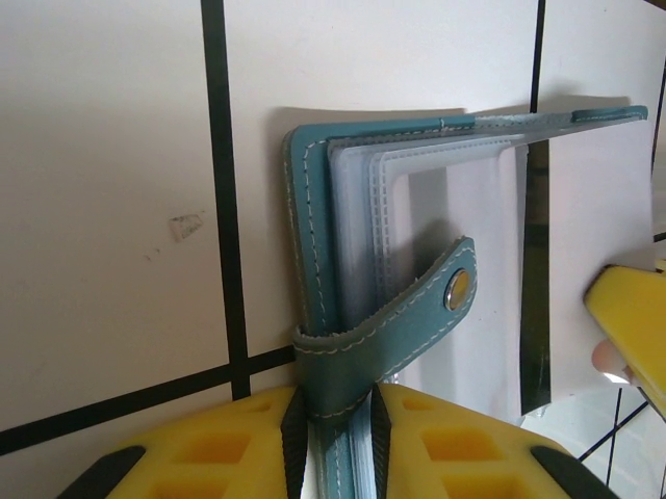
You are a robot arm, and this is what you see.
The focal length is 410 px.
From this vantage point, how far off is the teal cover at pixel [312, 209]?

Around 7.9 cm.

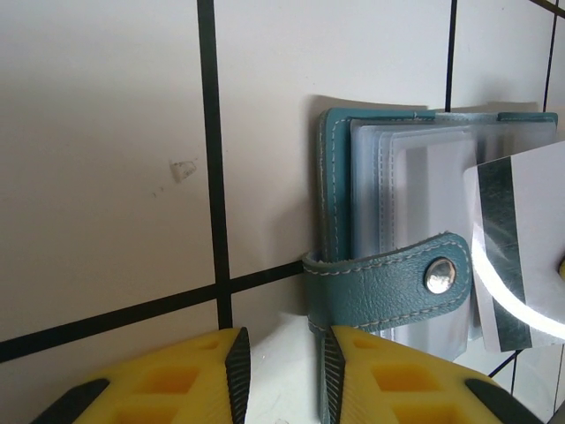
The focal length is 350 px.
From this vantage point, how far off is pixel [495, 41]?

Around 15.0 cm.

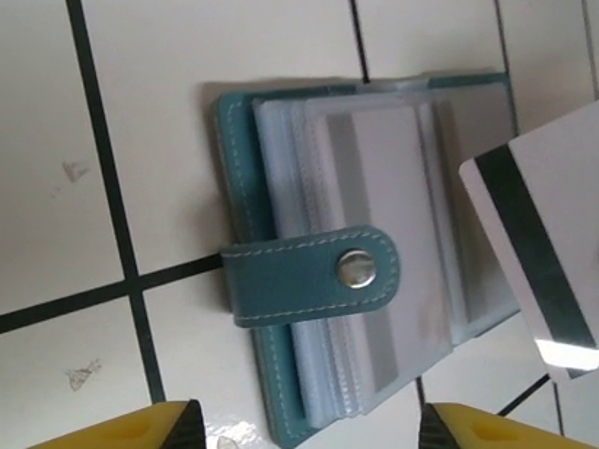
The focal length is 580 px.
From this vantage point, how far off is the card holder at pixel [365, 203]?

Around 18.5 cm.

